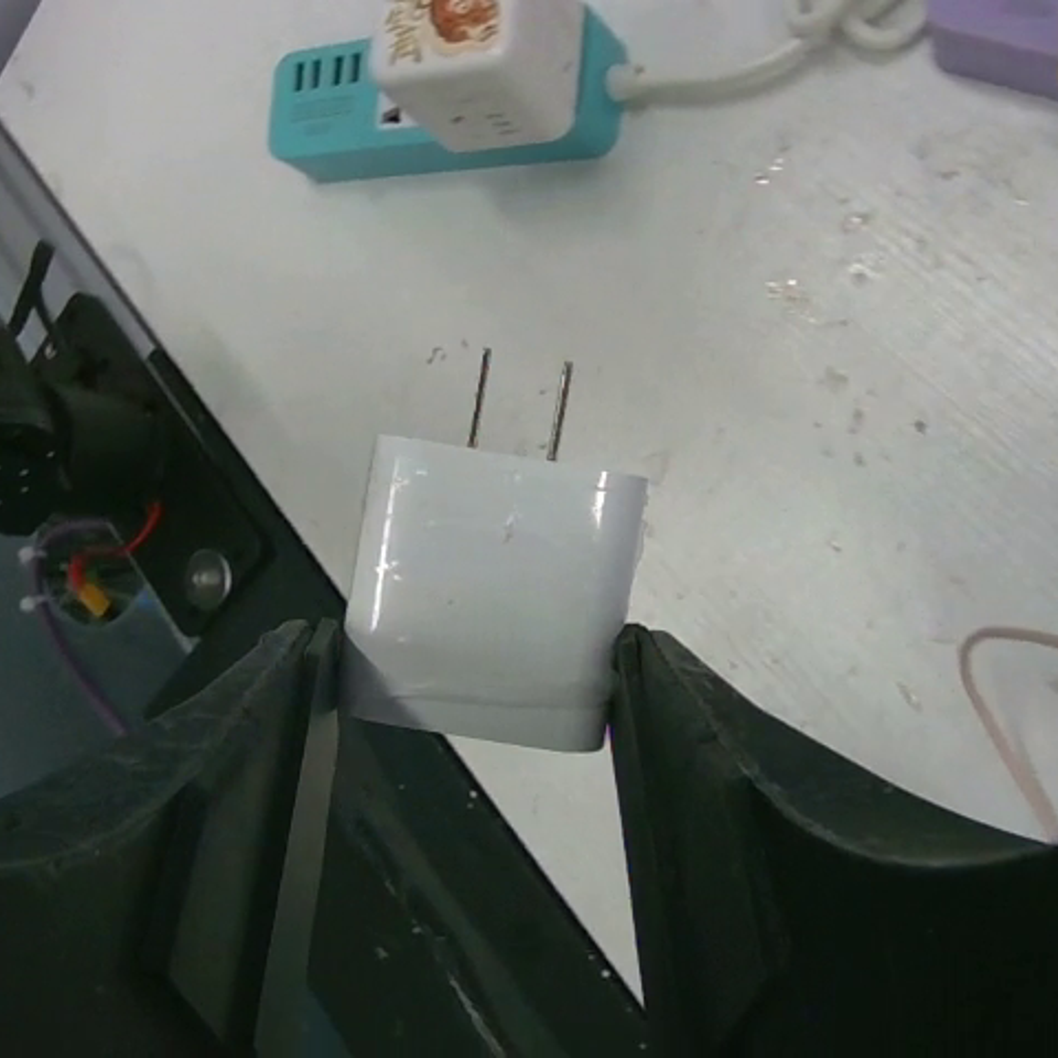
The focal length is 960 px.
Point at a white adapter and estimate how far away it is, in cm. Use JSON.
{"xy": [470, 56], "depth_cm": 31.0}
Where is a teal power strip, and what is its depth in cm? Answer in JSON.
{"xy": [340, 133], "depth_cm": 41.3}
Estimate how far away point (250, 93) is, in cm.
48.0
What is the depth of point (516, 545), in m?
0.140
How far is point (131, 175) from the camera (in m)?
0.522
